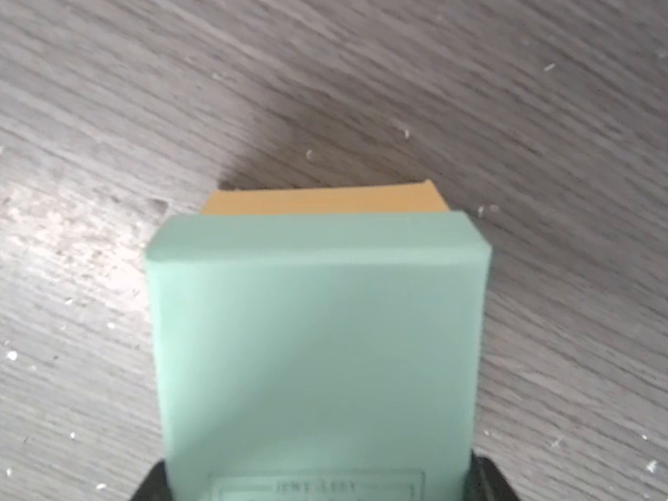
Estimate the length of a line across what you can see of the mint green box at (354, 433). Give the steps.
Actual span ≈ 4.5 cm
Endpoints: (163, 433), (472, 433)
Span in the image = 472 - 163 = 309 px
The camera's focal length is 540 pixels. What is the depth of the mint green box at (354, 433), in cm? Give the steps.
Distance from the camera = focal length × actual span / span in the image = 540 × 4.5 / 309 = 7.9 cm
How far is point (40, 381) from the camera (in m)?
0.134
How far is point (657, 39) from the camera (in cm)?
11.2
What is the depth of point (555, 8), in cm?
11.1
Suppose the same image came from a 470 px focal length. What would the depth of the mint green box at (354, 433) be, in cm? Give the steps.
Distance from the camera = focal length × actual span / span in the image = 470 × 4.5 / 309 = 6.8 cm
